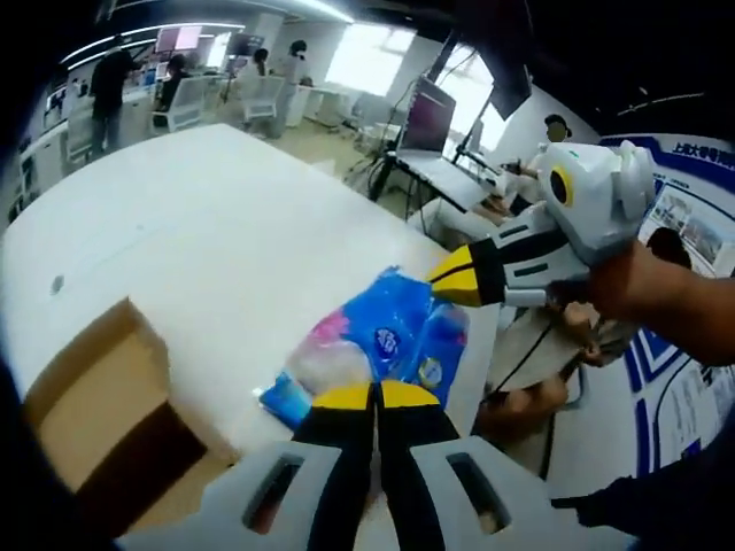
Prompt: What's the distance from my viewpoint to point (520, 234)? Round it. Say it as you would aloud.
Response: seven inches

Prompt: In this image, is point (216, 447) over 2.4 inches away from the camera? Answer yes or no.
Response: yes

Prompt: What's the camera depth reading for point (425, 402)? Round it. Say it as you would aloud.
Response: three inches

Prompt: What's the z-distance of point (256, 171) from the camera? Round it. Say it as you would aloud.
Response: twenty inches

